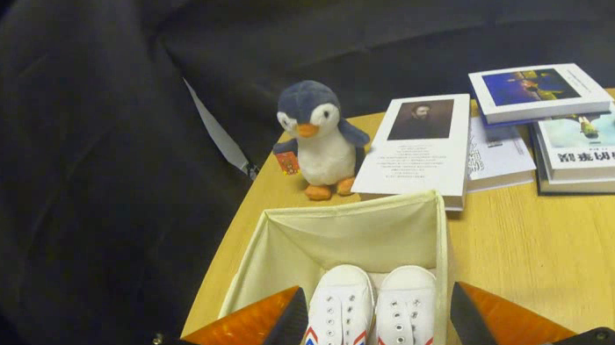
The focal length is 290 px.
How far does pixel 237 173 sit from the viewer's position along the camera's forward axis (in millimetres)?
1214

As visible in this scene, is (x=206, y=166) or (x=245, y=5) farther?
(x=206, y=166)

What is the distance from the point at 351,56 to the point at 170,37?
67.2 cm

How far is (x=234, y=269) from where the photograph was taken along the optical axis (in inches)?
22.16

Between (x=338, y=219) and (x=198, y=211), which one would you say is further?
(x=198, y=211)

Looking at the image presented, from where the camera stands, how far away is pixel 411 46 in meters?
0.648

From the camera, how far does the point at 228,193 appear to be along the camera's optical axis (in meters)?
1.134

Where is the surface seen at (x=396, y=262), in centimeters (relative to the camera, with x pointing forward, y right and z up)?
(32.7, 10.5, -12.9)

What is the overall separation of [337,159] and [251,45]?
563mm

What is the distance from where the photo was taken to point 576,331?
0.167 meters

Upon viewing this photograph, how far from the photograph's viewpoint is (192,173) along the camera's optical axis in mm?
1024

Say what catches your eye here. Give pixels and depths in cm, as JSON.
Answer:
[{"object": "white book", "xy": [416, 147], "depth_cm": 44.6}, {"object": "penguin plush", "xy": [321, 138], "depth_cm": 49.1}, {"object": "round wooden table", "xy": [597, 274], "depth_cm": 19.5}, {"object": "open cream fabric storage box", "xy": [342, 226], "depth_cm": 30.2}]

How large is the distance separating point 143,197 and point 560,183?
1.076m

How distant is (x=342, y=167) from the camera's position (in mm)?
523

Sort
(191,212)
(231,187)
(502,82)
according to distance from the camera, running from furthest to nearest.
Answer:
(231,187)
(191,212)
(502,82)

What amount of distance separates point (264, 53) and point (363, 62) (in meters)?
0.308

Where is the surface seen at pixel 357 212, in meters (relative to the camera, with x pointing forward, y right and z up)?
(0.279, 0.048, -0.046)

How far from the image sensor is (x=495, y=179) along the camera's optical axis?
37.2 cm
